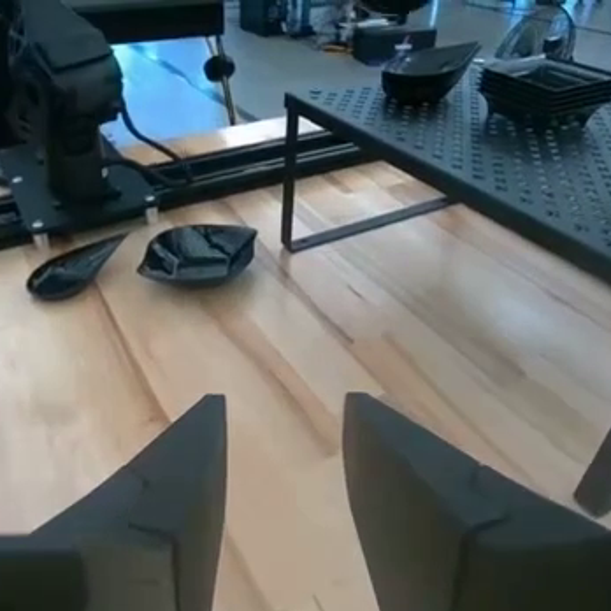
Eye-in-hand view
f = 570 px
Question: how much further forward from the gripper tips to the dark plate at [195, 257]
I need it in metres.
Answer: In the gripper's forward direction, the gap from the tips to the dark plate at [195, 257] measures 0.352 m.

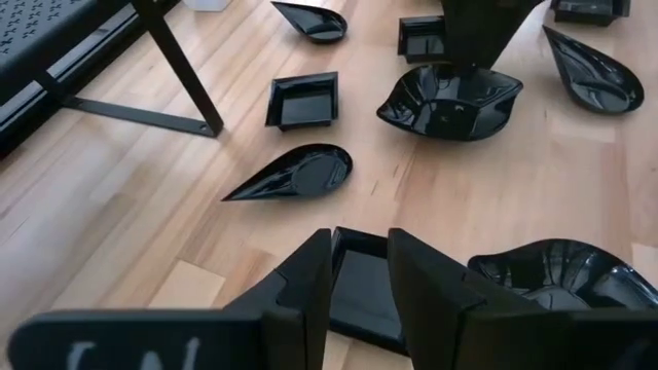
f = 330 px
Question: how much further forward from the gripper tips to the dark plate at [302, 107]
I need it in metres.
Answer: In the gripper's forward direction, the gap from the tips to the dark plate at [302, 107] measures 0.207 m.

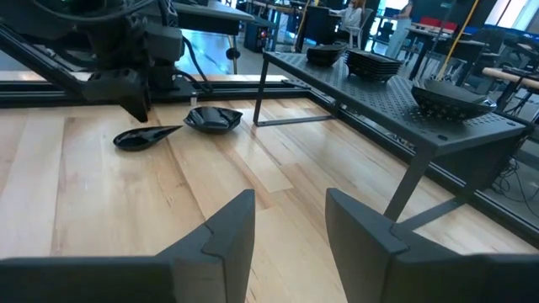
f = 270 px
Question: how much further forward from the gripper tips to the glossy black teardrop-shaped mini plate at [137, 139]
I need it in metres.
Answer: In the gripper's forward direction, the gap from the tips to the glossy black teardrop-shaped mini plate at [137, 139] measures 0.285 m.

